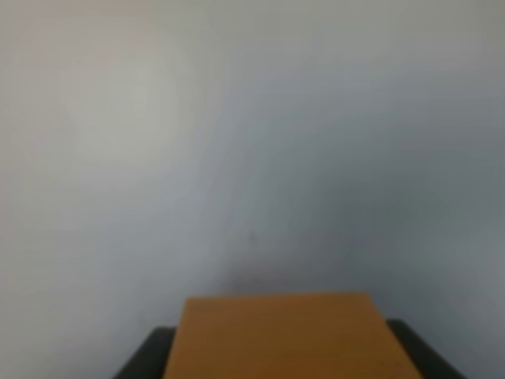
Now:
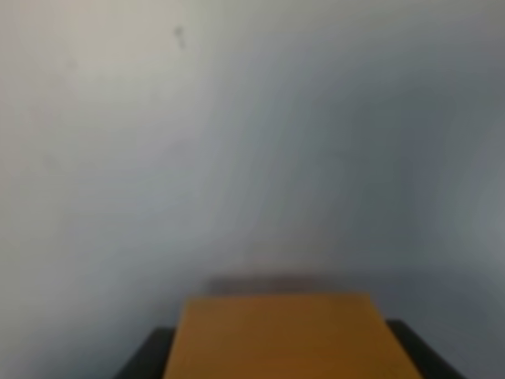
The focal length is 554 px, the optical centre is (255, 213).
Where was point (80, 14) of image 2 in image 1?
[176, 211]
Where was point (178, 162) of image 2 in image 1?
hidden
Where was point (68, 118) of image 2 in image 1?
[155, 285]
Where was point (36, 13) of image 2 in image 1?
[143, 209]
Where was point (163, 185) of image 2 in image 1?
hidden
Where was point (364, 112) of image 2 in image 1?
[379, 291]
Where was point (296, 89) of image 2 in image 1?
[330, 271]
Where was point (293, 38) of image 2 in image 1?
[329, 235]
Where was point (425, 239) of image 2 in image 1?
out of view
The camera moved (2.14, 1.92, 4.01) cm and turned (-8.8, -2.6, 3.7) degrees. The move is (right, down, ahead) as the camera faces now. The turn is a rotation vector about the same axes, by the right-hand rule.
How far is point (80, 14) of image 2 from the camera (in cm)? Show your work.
In image 1: (176, 211)
Lens distortion: small
Without the rotation = (176, 211) rotated by (8.8, 2.6, -3.7) degrees = (198, 130)
Shift in x = 198 − 80 = 118 px
Pixels from centre = 198 − 255 = -57 px
Depth = (focal length × move right − pixels from centre × move ahead) ÷ shift = (554 × 2.14 − (-57) × 4.01) ÷ 118 = (1185.56 − (-228.57)) ÷ 118 = 1414.13 ÷ 118 = 12.0 cm
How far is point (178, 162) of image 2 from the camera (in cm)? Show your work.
In image 1: hidden, so can't triangulate
Depth ≈ 13.3 cm
